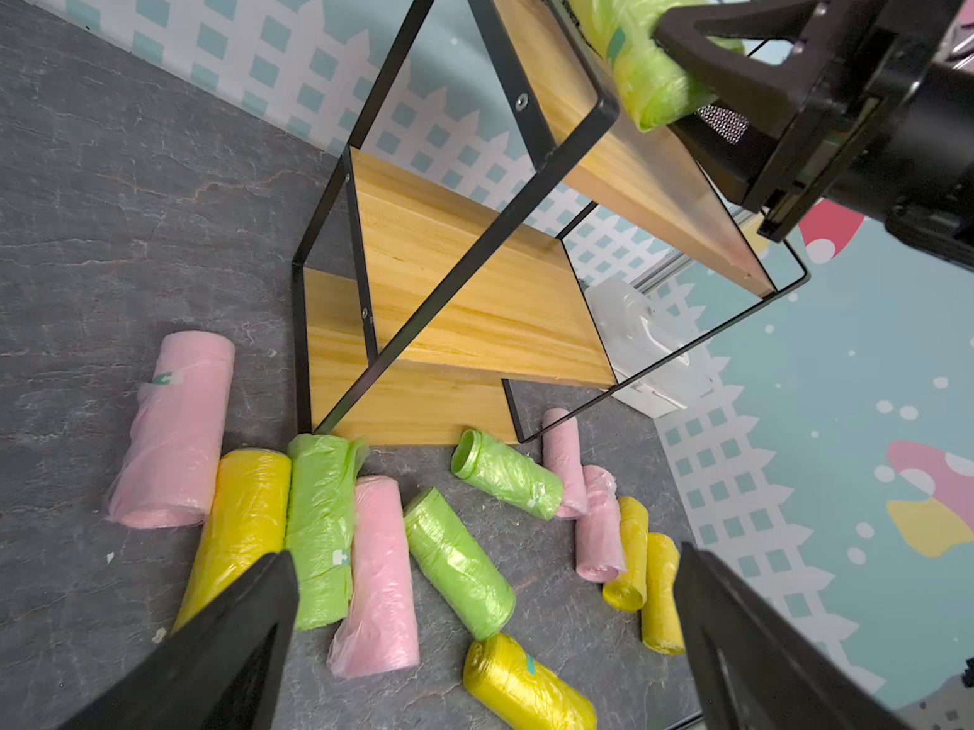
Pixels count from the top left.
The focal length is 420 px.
Question: To get the green roll located at <447, 552> onto the yellow roll located at <519, 689>, is the required image direction down or up?
Answer: down

Question: Relative to the pale pink roll located at <376, 642>, is the gripper on the left side?
Answer: no

Question: Quick one: left or right to back the gripper off from the green roll located at <447, 552>?
Answer: right

